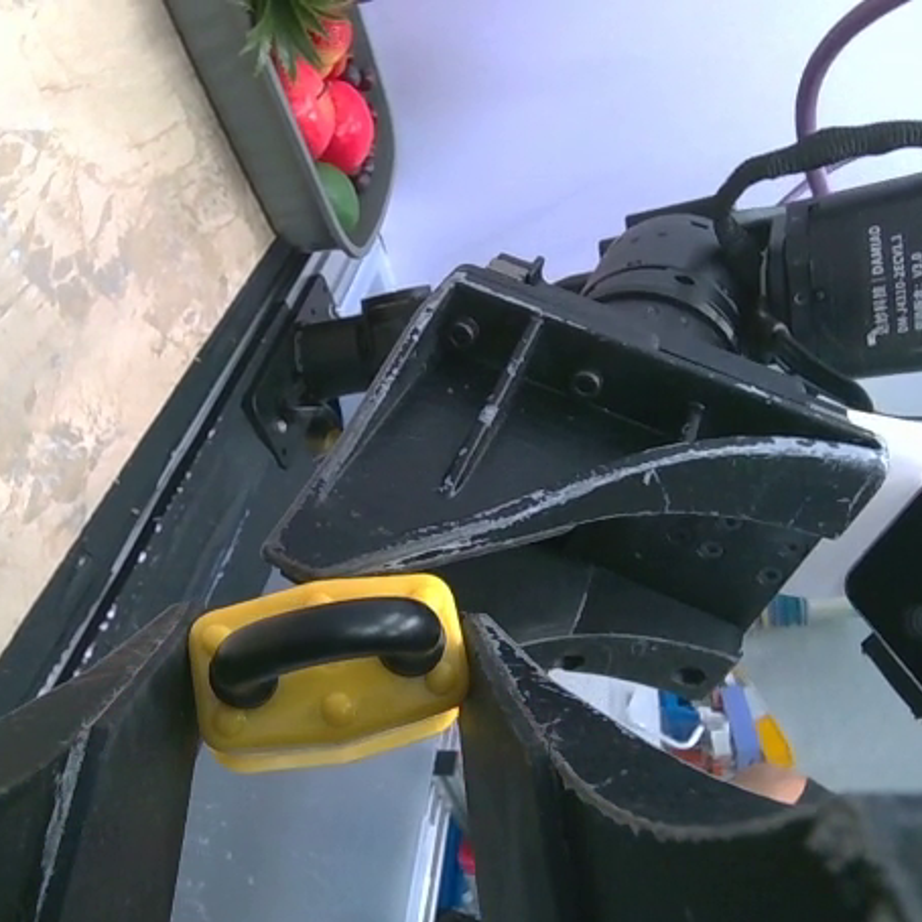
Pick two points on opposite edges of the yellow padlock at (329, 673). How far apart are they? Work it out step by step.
Real span ~ 3.2 cm
Edge pixels: (314, 583), (344, 761)
Span in the image = sqrt((344 - 314)**2 + (761 - 583)**2) = 181 px
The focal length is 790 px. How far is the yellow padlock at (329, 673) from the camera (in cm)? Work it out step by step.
Distance from the camera = focal length * real span / span in the image = 790 * 3.2 / 181 = 14.0 cm
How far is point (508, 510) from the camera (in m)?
0.151
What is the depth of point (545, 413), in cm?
17.0
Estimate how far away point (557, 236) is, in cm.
84.9
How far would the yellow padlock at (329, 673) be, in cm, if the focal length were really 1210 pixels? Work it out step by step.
Distance from the camera = focal length * real span / span in the image = 1210 * 3.2 / 181 = 21.4 cm
